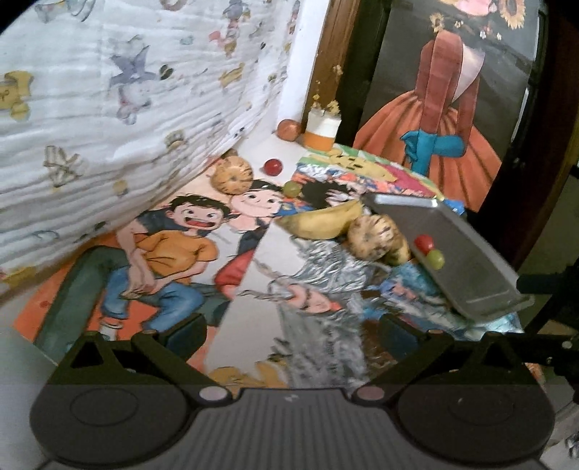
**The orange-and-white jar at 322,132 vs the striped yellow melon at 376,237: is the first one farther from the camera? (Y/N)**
Y

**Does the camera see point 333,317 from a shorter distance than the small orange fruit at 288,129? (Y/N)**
Y

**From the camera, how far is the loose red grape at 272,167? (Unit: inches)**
Maybe 17.1 inches.

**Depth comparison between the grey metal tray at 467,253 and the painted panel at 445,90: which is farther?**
That would be the painted panel.

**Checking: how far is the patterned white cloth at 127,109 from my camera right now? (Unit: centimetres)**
It's 15.8 centimetres away.

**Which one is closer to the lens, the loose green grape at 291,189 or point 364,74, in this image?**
Looks like the loose green grape at 291,189.

